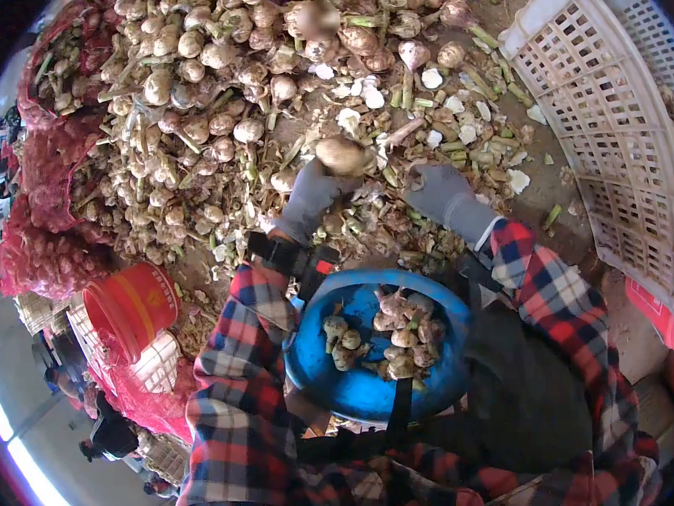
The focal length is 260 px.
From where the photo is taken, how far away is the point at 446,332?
18.33 inches

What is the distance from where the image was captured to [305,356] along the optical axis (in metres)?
0.508

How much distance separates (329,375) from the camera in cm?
52.4

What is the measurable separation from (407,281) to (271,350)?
0.200 meters

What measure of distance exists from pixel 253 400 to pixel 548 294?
0.327m

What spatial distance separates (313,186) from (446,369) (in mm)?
446

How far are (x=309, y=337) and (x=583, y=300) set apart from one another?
47.5 cm

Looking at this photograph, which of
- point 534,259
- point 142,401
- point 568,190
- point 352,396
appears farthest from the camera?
point 142,401

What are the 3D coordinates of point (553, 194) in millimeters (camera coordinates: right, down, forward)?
(405, -112, 351)

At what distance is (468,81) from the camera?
0.333 m

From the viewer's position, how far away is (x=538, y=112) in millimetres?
308

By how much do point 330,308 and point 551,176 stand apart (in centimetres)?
51.8

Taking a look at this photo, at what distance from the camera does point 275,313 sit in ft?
0.836

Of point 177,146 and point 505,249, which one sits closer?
point 505,249

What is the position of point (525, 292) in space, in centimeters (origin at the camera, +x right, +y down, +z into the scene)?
(19.7, 4.1, 21.8)

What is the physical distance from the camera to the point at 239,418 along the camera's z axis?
184mm

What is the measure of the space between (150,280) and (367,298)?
0.593m

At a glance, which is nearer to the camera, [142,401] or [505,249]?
[505,249]

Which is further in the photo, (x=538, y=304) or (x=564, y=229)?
(x=564, y=229)

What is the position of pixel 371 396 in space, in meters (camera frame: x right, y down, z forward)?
(0.074, 0.327, 0.524)

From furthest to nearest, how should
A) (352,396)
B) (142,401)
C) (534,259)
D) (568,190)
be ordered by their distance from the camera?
(142,401)
(352,396)
(568,190)
(534,259)

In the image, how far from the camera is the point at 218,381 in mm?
207

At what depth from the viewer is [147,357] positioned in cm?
62.2
